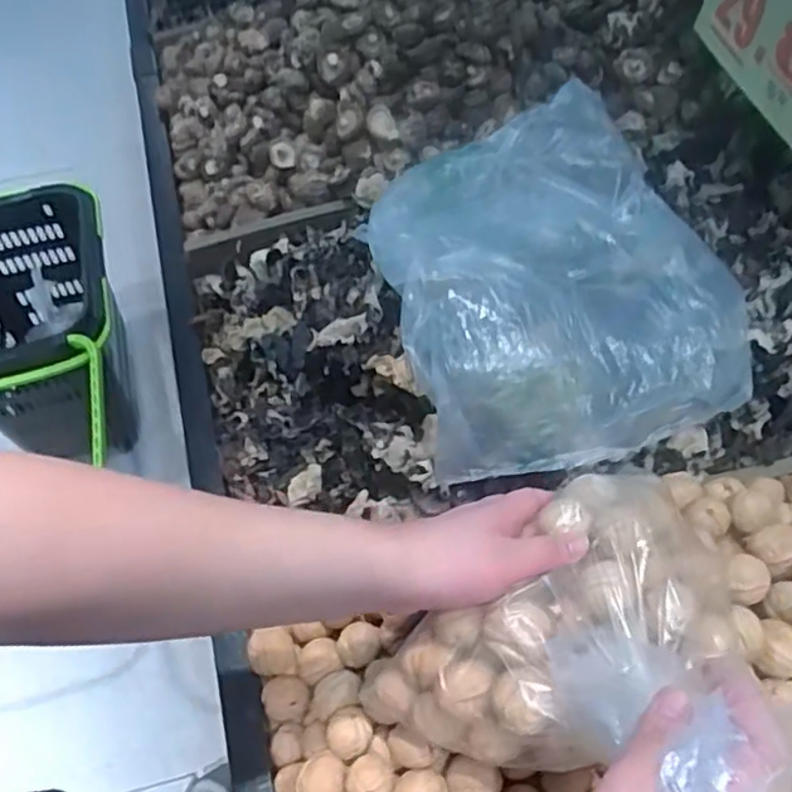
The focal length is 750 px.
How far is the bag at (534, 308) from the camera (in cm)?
58.8
